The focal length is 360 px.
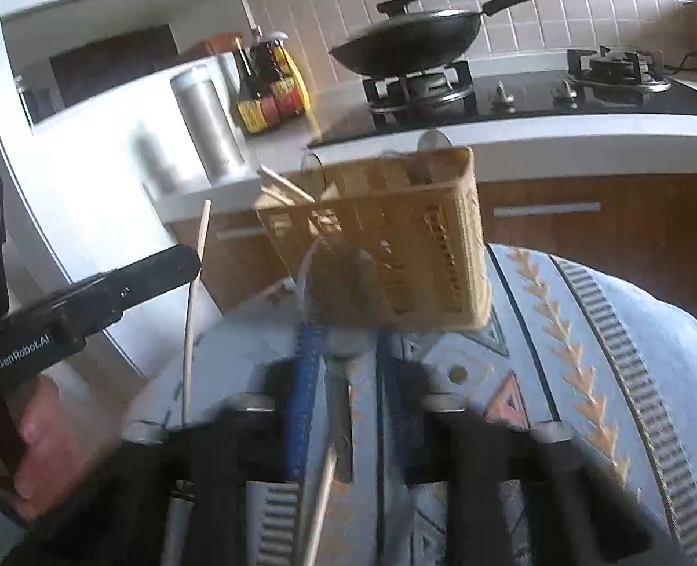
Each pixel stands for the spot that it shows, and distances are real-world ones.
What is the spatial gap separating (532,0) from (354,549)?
3.458 ft

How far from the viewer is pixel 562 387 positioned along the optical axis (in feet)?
0.751

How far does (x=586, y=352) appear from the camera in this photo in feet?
0.789

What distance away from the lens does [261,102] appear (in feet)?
2.555

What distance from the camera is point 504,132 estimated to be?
0.368 m

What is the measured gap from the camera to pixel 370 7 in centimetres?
74.4

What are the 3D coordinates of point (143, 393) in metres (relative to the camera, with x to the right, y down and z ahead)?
(-0.250, 0.141, 0.372)

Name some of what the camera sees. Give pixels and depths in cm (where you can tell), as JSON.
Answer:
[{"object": "patterned cloth", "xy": [639, 366], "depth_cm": 20.6}, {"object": "metal spoon", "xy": [336, 291]}, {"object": "basket", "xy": [407, 244], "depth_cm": 26.7}]

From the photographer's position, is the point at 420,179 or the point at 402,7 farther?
the point at 402,7

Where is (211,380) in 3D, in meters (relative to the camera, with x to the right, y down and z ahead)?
(-0.149, 0.110, 0.361)

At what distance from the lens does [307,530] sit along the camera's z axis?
8.21 inches

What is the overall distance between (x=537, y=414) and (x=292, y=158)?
484mm

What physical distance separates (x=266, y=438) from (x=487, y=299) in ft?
0.938

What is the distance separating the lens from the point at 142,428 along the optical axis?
69mm

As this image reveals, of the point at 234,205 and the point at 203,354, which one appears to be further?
the point at 234,205

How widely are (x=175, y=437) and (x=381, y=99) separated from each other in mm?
737

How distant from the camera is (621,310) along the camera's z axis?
250mm

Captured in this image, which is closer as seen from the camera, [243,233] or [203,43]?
[243,233]
